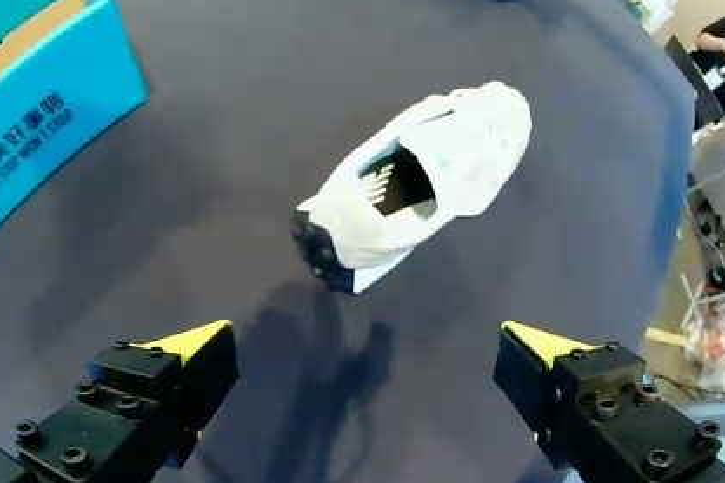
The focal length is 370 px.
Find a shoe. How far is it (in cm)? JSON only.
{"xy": [444, 158], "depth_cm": 26.6}
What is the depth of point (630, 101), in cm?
55.8
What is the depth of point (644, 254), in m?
0.426
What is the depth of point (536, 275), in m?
0.370
